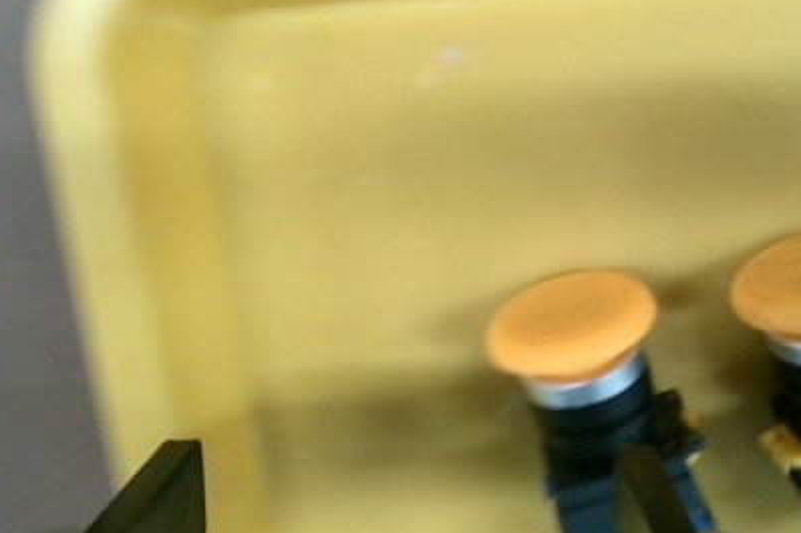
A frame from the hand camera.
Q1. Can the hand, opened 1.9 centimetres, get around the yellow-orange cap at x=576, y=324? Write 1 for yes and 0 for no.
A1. 0

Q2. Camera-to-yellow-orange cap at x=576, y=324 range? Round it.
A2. 18 centimetres

